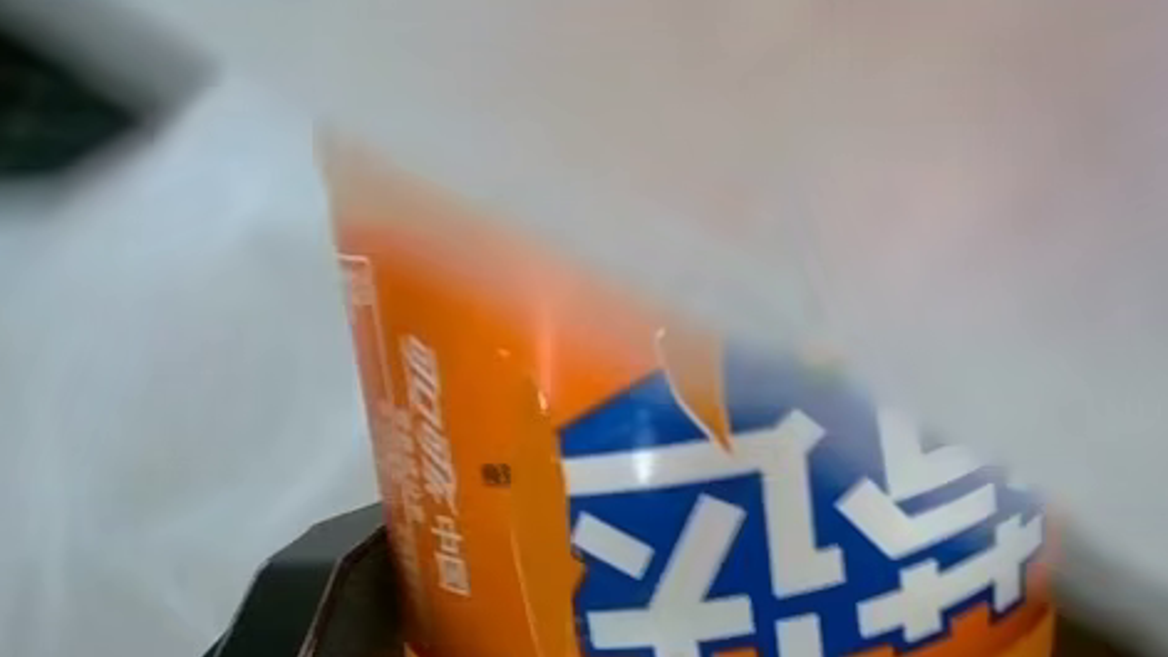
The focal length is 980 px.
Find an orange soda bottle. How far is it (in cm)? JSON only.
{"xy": [774, 593], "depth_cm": 6.6}
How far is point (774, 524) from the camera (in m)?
0.066
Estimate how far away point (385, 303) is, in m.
0.073
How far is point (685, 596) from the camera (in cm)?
6.6
